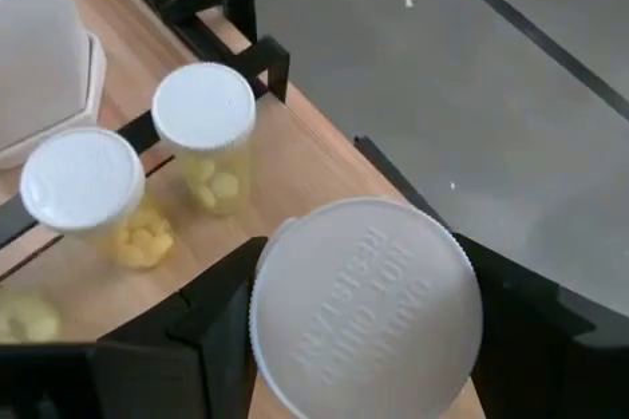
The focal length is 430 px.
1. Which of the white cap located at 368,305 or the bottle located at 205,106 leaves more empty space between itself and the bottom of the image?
the bottle
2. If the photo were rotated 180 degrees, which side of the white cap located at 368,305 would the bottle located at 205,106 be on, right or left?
right
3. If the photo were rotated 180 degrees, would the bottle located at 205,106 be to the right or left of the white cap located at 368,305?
right
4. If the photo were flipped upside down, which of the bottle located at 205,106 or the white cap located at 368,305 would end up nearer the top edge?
the white cap
